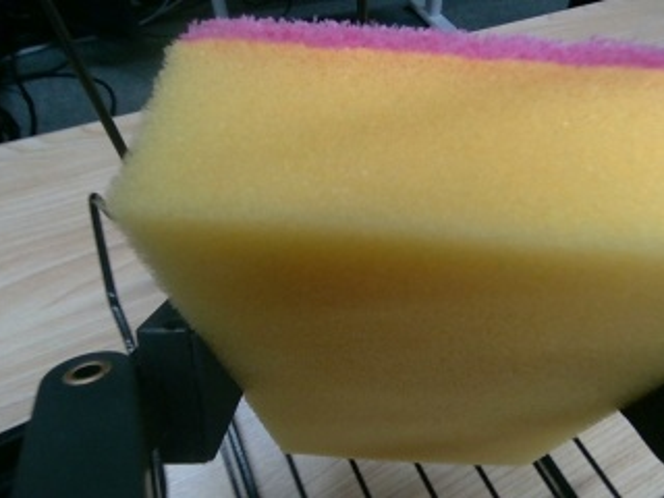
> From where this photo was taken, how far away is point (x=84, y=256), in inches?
9.5 inches
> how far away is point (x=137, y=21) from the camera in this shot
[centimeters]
138.3 centimeters
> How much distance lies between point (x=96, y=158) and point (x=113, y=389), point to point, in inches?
10.1 inches
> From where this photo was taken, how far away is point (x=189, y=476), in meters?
0.176 meters
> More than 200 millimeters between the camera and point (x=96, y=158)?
yes
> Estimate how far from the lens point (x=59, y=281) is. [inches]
9.1 inches
